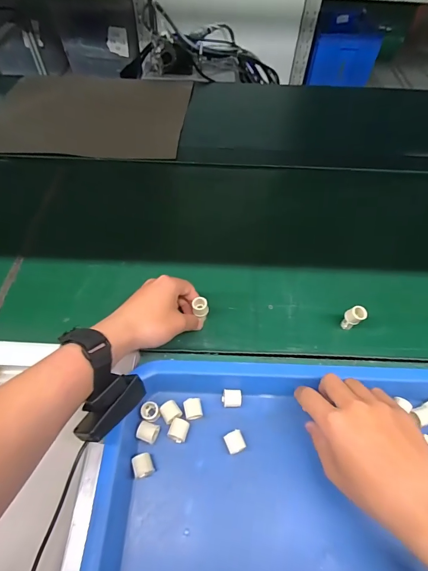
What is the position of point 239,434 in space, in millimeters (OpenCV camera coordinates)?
(27, 158, 344)

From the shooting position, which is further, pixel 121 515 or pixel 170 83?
pixel 170 83

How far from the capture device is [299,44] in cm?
179.5

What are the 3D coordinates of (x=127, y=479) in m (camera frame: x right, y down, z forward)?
(-0.086, 0.192, 0.323)

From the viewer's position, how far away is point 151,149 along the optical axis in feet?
2.192

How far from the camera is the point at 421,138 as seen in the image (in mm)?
1043

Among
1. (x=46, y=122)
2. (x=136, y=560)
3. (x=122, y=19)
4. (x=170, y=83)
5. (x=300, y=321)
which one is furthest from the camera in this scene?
(x=122, y=19)

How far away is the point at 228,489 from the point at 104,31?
2.201m

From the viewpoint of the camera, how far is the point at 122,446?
0.324 m

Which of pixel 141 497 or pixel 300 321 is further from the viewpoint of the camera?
pixel 300 321

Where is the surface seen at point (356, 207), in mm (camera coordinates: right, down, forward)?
(337, -184, 767)

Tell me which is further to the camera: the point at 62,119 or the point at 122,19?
the point at 122,19

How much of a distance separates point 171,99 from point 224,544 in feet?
2.805

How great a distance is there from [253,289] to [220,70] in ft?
2.444

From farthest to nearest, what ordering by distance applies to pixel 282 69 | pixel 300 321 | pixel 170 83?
pixel 282 69 → pixel 170 83 → pixel 300 321

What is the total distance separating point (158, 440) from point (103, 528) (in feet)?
0.290

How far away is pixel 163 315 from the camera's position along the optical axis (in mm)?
362

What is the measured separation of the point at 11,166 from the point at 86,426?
1.843 ft

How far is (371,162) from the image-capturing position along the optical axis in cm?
111.7

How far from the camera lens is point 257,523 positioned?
12.56 inches

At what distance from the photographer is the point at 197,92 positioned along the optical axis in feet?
2.653

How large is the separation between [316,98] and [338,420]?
3.506 ft

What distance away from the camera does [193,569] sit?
299 millimetres
